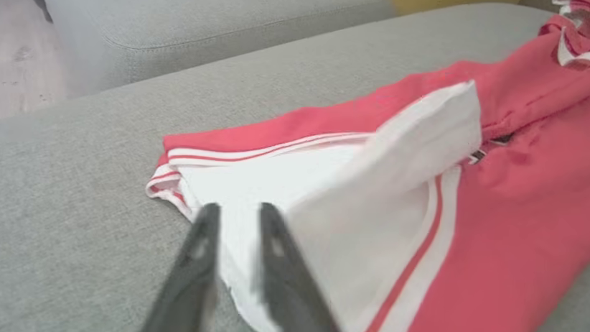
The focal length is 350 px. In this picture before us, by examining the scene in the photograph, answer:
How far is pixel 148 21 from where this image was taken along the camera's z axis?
0.488 metres

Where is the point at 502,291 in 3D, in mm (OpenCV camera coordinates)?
(84, 52, 153)

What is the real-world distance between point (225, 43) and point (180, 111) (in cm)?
28.4

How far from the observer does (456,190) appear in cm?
19.4

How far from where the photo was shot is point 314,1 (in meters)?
0.601

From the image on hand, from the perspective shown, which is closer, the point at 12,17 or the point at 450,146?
the point at 450,146

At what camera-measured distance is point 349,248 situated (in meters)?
0.150

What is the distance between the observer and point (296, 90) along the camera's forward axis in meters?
0.292

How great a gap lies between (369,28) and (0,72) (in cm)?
121.1

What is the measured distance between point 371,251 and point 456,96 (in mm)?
84

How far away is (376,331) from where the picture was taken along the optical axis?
0.443 feet

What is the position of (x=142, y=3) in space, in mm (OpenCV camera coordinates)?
(-233, -250, 519)

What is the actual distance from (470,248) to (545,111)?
0.468 ft

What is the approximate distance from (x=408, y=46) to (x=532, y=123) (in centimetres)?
16.6

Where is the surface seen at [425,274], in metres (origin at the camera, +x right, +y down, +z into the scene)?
(0.056, 0.047, 0.157)

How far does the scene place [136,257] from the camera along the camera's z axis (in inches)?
6.19

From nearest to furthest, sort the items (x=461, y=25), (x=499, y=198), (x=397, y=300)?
1. (x=397, y=300)
2. (x=499, y=198)
3. (x=461, y=25)

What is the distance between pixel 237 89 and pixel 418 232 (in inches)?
7.32

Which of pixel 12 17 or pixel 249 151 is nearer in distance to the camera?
pixel 249 151

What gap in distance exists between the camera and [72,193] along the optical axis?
183 millimetres

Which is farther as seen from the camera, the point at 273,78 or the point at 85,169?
the point at 273,78

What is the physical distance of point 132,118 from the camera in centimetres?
25.2

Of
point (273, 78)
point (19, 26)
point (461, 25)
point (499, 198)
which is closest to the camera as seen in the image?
point (499, 198)
